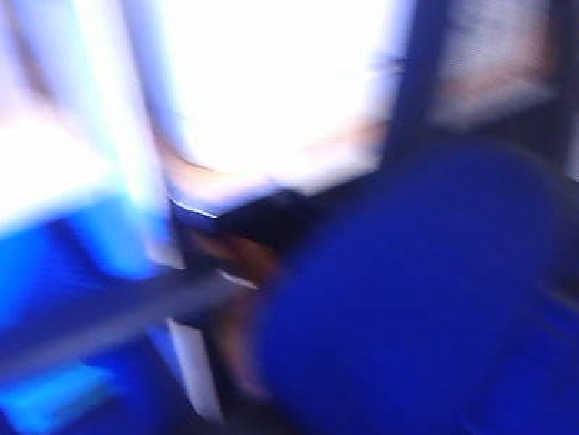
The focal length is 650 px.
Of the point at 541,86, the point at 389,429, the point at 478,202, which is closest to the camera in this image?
the point at 478,202

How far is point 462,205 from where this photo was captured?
0.398m

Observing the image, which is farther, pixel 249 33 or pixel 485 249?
pixel 249 33

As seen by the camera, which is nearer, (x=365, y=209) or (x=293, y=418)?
(x=365, y=209)

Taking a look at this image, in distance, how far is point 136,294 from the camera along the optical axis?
57.9cm

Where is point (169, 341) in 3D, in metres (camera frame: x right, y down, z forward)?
(-0.117, 0.120, 0.626)

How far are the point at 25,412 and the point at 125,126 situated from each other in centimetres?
35.7

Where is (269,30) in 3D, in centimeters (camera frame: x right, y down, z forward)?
(-1.8, -17.2, 61.4)

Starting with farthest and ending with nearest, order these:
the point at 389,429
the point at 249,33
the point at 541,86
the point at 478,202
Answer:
1. the point at 541,86
2. the point at 249,33
3. the point at 389,429
4. the point at 478,202

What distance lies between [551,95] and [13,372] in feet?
2.015

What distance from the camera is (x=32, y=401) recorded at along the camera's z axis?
0.705 m

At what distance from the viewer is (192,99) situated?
1.972 feet

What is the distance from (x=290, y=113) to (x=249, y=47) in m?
0.085

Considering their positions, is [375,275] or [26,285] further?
[26,285]

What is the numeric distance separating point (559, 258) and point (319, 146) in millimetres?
328

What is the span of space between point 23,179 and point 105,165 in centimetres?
6.8

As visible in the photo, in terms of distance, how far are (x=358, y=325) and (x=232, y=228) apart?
0.200 meters

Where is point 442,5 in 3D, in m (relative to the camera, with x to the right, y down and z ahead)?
(0.117, -0.162, 0.511)

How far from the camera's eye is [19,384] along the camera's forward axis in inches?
20.31

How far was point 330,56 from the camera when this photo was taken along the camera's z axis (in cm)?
66.3

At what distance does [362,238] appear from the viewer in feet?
1.497

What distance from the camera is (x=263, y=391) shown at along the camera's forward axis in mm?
608

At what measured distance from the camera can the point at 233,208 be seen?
2.040ft
